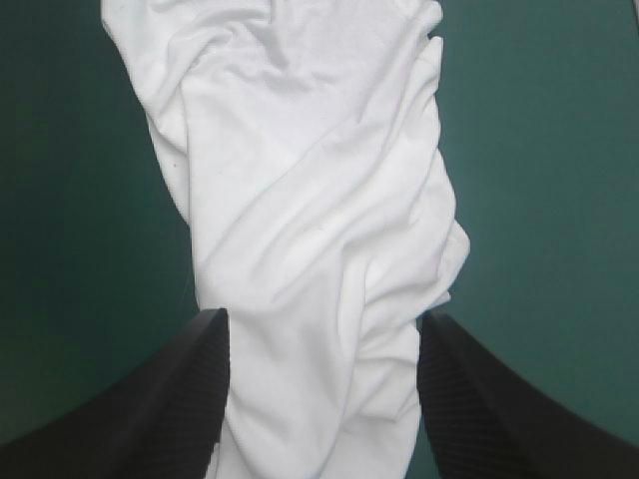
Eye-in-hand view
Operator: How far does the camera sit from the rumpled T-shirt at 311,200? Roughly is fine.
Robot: Close to 0.35m.
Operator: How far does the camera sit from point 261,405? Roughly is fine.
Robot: Close to 0.31m.
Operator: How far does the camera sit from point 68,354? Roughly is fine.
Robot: Close to 0.36m.
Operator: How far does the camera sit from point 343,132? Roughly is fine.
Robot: Close to 0.37m.
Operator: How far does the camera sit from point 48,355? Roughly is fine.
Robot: Close to 0.36m.
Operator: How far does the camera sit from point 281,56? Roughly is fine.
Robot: Close to 0.38m.
